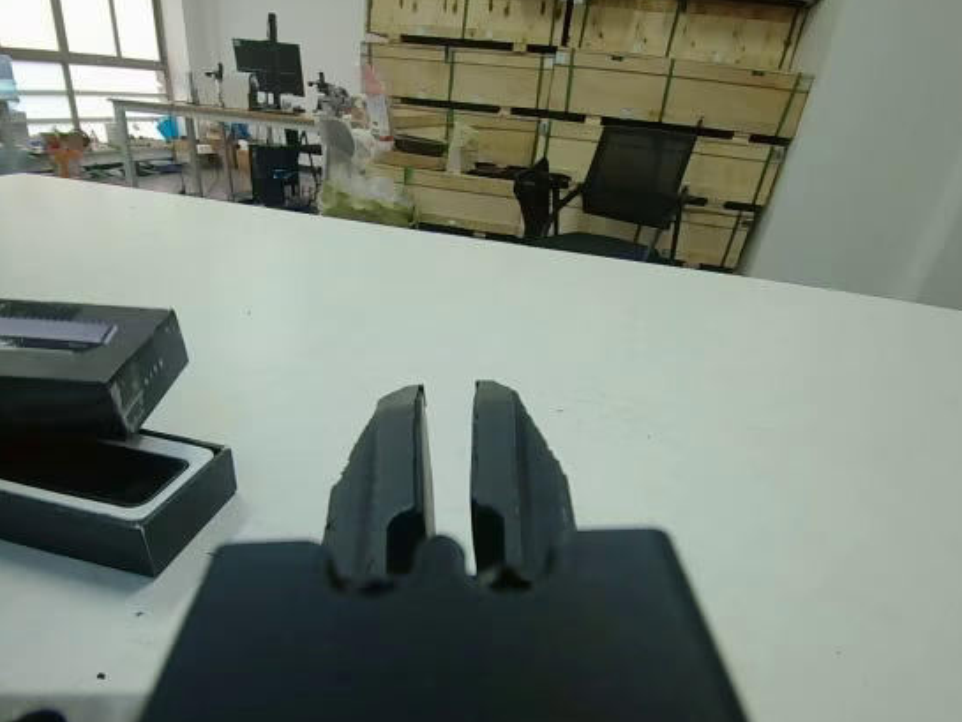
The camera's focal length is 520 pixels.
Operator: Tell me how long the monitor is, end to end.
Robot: Physically, the monitor is about 42 cm in length.
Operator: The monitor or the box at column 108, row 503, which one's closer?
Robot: From the camera's viewpoint, the closer of the box at column 108, row 503 and the monitor is the box.
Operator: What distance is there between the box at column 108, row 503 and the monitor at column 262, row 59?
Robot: Going straight from the box at column 108, row 503 to the monitor at column 262, row 59 covers 407 cm.
